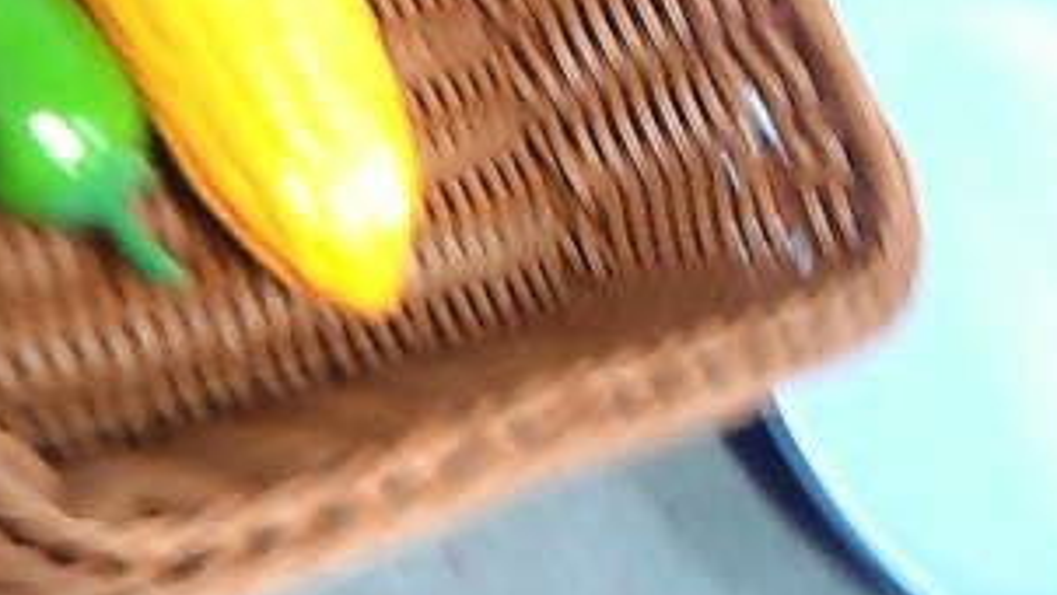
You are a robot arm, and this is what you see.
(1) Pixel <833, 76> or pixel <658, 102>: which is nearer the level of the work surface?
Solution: pixel <658, 102>
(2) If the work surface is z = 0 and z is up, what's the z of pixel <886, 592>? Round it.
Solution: 0.00 metres
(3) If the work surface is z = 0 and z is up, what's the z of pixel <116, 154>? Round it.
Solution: 0.04 metres
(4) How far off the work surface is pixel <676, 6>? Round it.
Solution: 0.05 metres
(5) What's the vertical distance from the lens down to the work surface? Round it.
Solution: 0.28 metres
